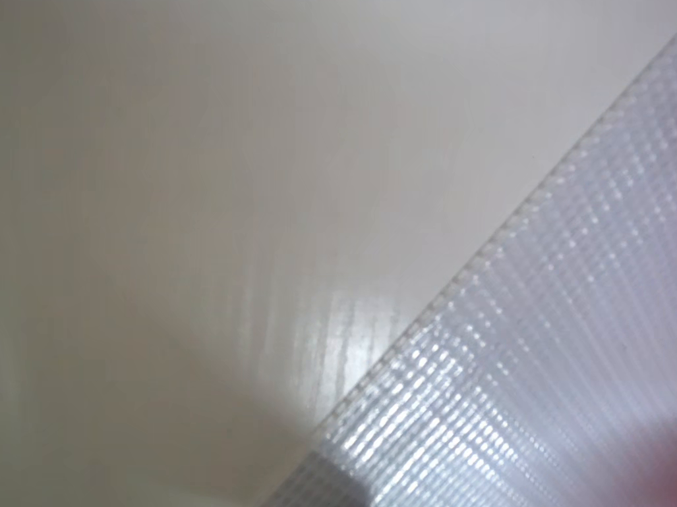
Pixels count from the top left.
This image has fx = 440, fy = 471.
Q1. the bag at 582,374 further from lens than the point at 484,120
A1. Yes

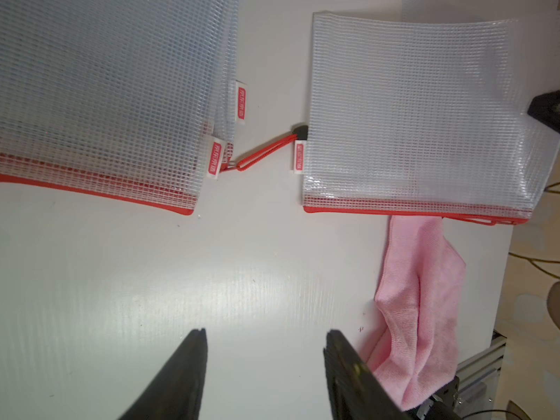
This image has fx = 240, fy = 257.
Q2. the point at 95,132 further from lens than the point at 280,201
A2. No

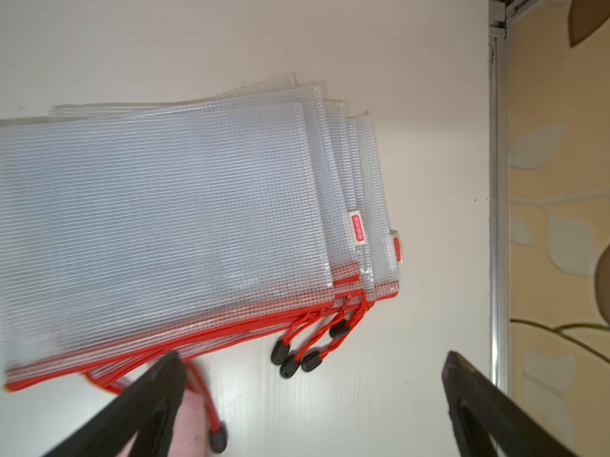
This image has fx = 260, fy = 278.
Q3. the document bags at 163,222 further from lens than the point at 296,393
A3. No

